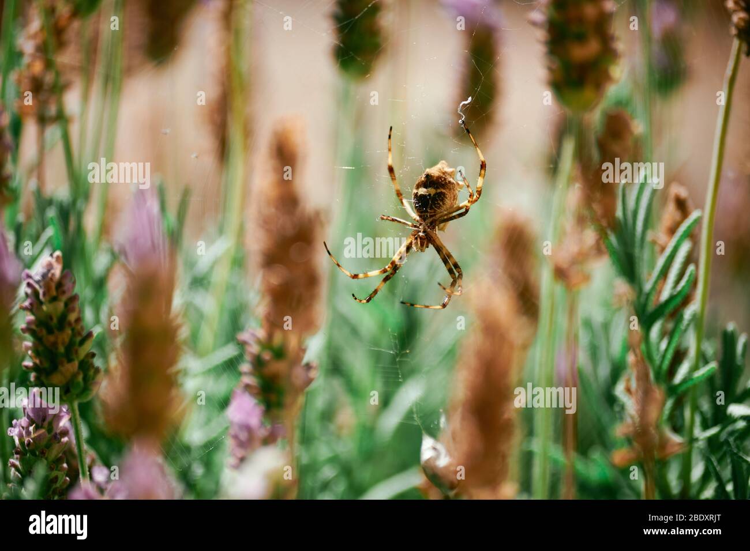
Question: Not the length, the width: how wide is the lavender flower at (57, 334), in centimetres?
Answer: Something like 1.0 cm.

Question: Can u tell how long the lavender flower at (57, 334) is
Report lengths in centimetres.
Answer: I'd put the lavender flower at (57, 334) at 2.2 cm.

Question: So how far away from us is the lavender flower at (57, 334) in this picture, in centimetres?
Answer: I'd say 16.0 cm.

Question: The green stem at (708, 252) width, in centimetres?
Answer: Roughly 0.2 cm.

Question: What's the z-distance of the green stem at (708, 252) from the camera, in centimetres?
Answer: Looks like 17.1 cm.

